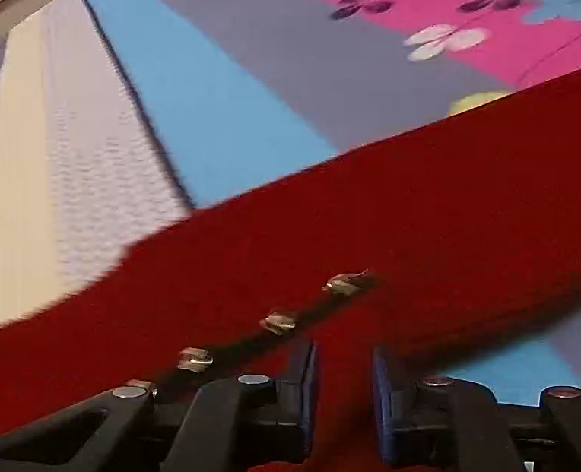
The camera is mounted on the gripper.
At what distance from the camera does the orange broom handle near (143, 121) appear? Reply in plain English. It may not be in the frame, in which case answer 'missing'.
missing
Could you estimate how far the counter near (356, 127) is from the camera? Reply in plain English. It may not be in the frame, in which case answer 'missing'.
missing
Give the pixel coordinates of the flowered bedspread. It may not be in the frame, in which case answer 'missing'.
(236, 90)
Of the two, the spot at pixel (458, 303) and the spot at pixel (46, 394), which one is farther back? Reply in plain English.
The spot at pixel (46, 394).
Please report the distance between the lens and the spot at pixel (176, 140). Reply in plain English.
It's about 46.4 cm away.
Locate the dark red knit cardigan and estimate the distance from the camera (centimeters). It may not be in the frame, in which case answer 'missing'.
(501, 206), 25.8 cm
